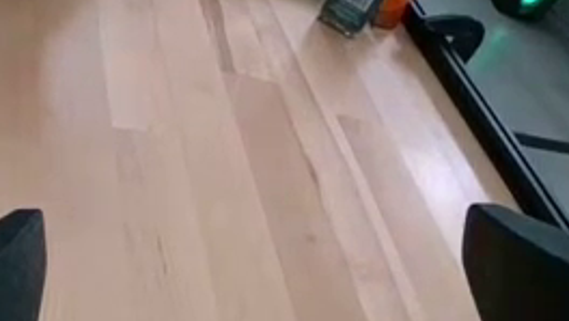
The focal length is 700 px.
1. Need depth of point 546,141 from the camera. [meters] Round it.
2.57 m
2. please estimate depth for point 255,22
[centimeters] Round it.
61 cm
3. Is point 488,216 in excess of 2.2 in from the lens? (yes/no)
yes
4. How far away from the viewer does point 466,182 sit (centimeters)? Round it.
58 cm
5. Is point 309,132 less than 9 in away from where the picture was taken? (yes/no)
no
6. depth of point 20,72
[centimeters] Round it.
43 cm
